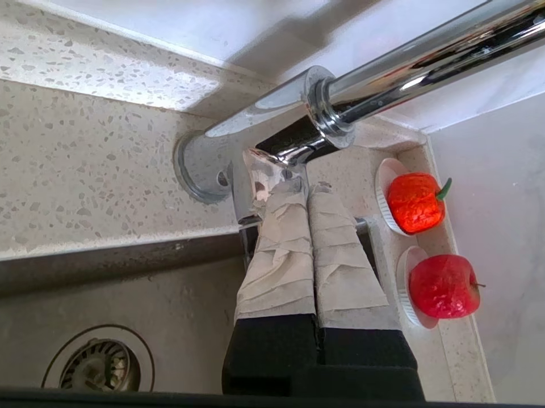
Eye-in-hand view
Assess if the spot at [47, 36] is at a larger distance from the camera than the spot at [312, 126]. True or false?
false

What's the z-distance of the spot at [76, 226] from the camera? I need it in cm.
17.3 cm

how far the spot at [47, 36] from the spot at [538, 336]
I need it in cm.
53.2 cm

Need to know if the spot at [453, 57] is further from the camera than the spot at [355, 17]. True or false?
false

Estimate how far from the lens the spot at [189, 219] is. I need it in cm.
22.5 cm

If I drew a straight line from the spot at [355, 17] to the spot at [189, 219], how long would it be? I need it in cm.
15.0 cm

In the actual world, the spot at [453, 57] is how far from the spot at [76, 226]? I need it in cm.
18.0 cm

